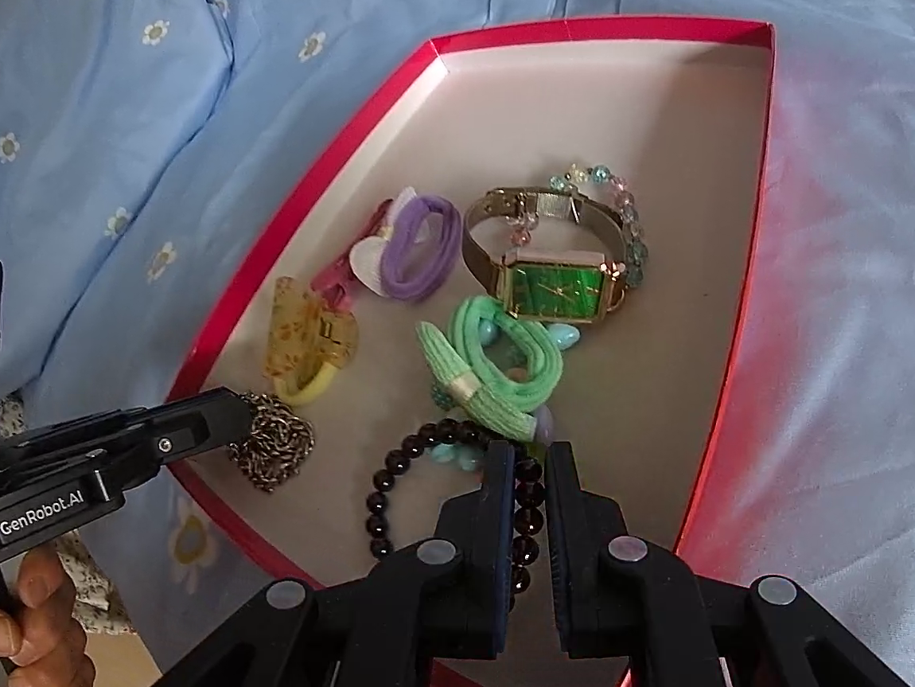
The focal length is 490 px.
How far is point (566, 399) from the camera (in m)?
0.149
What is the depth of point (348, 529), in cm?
15.0
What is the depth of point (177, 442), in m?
0.142
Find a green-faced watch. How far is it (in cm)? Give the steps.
Position in the image: (577, 287)
Edge pixels: (461, 248), (622, 260)
Apparent size = sqrt((622 - 461)^2 + (260 - 248)^2) = 161 px
Physical size ≈ 5.3 cm
Depth = focal length * physical size / apparent size = 490 * 5.3 / 161 = 16.1 cm
